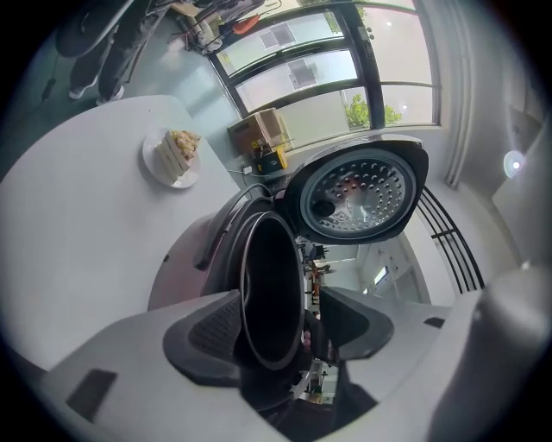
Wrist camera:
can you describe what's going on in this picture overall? a gripper is reaching toward an open cooker on a white table, seen through a round fisheye view. there's a small plate of food nearby, and big windows let in light behind it. someone's legs and shoes are visible off to one side.
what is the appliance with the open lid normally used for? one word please cooking
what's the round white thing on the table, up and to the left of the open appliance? it's a small white plate with some food on it.
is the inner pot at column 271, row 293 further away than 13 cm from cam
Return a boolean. true
